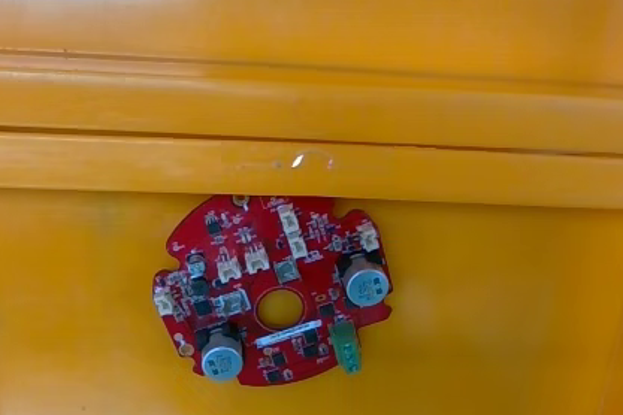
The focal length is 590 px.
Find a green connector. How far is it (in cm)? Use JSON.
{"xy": [344, 339], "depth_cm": 23.9}
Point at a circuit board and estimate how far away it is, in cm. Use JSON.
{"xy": [226, 260], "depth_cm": 22.4}
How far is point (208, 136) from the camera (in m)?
0.160
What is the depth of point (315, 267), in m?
0.230
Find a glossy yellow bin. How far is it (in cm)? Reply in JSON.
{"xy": [478, 41], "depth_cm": 21.6}
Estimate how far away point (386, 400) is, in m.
0.264
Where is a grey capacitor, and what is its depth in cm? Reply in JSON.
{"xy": [363, 282], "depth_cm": 22.0}
